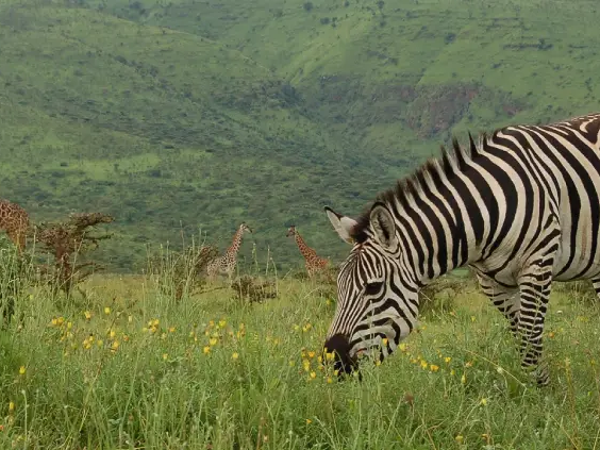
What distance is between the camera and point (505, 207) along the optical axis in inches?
235

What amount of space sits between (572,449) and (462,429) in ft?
1.66

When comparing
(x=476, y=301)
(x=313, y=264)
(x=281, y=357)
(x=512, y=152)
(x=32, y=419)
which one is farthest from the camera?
(x=313, y=264)

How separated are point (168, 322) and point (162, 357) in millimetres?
851

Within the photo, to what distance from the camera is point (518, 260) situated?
6.02 m

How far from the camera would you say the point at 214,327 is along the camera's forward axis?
20.6 feet

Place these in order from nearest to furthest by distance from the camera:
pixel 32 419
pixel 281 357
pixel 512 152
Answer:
pixel 32 419
pixel 281 357
pixel 512 152

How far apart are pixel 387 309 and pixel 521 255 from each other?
0.94 m

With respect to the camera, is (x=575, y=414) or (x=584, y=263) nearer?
(x=575, y=414)

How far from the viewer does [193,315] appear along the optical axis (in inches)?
245

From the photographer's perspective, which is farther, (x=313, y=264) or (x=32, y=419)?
(x=313, y=264)

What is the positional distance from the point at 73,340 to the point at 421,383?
6.78 ft

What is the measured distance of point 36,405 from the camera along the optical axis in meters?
4.52

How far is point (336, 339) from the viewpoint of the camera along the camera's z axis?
5.52 metres

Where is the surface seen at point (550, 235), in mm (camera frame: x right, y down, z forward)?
(1526, 65, 5977)

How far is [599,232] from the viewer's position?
253 inches

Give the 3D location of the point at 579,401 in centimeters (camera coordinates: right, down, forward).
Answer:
(151, 95, 530)

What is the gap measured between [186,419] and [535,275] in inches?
98.3

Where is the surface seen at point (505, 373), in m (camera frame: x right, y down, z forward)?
(1.21, 0.88, 5.76)

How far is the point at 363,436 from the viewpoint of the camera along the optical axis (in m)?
4.24

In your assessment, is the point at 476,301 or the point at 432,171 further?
the point at 476,301

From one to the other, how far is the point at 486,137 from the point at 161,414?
3.23 m

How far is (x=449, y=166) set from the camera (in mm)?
6174
